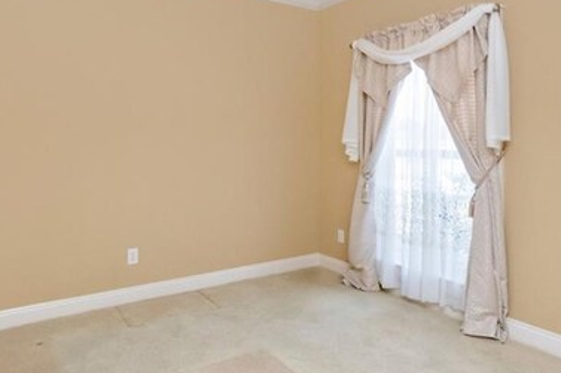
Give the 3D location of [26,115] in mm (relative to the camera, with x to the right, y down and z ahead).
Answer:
(-1683, -480, 3005)

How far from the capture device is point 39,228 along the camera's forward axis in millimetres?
3134

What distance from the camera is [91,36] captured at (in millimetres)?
3179

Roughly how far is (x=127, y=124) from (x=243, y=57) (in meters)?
1.17

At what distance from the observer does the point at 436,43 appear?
119 inches

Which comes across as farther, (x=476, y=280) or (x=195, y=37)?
(x=195, y=37)

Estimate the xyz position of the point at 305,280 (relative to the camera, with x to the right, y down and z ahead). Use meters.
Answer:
(0.22, 0.78, 4.05)

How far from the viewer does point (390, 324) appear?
3.13 metres

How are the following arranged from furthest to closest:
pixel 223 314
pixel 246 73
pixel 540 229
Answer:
pixel 246 73
pixel 223 314
pixel 540 229

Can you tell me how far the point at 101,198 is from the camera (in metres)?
3.35

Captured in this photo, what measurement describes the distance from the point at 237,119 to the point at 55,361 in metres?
2.18

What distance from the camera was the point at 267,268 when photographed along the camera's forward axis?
4.19 metres

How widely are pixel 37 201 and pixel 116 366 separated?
1256 millimetres

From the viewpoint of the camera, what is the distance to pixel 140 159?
137 inches

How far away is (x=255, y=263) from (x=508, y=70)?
8.32 ft

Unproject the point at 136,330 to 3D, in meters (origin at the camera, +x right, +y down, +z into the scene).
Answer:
(-0.91, 0.90, 3.03)

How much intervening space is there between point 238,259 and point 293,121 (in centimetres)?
134

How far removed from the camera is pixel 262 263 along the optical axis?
4.17 meters

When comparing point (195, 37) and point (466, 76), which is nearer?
point (466, 76)

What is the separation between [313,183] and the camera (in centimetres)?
445

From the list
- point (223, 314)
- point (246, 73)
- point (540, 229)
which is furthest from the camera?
point (246, 73)

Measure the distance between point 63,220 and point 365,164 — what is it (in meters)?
2.31
